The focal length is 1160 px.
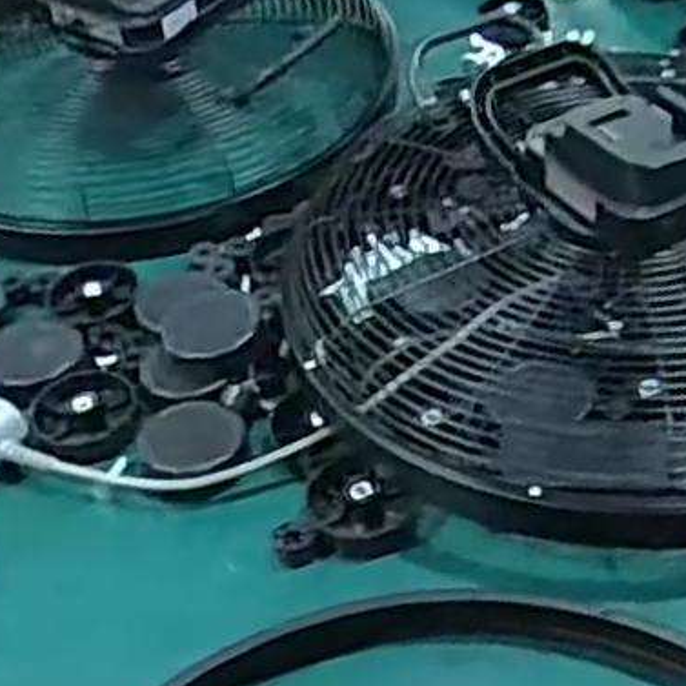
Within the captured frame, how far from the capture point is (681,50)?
3.314ft

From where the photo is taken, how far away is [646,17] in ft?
3.537

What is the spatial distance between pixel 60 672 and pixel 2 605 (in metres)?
0.062

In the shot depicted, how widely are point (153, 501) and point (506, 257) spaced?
0.298 m

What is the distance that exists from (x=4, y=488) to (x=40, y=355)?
0.108 meters

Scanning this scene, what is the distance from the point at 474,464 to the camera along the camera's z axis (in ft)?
2.135

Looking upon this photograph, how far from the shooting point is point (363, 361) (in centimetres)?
76.3

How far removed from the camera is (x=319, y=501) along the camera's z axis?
68.7 cm

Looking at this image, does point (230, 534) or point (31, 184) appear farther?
point (31, 184)

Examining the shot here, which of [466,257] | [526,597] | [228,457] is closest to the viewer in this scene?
[526,597]

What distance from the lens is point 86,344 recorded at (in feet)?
2.636

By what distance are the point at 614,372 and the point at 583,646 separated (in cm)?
19.1

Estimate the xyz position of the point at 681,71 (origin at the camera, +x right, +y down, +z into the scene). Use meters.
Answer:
(0.285, -0.227, 0.979)

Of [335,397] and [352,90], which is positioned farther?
[352,90]

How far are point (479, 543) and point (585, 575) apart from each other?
6.4cm

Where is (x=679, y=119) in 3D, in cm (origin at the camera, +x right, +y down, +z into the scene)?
(20.0, -13.2, 69.0)

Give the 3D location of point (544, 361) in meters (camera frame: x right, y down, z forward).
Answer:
(0.128, 0.012, 0.728)

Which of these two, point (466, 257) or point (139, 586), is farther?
point (466, 257)

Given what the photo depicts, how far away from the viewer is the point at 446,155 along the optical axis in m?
0.905

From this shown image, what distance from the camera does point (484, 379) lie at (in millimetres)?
718

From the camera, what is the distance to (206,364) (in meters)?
0.750

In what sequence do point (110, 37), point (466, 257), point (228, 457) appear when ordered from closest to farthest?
1. point (228, 457)
2. point (466, 257)
3. point (110, 37)

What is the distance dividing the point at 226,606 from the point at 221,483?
3.63 inches
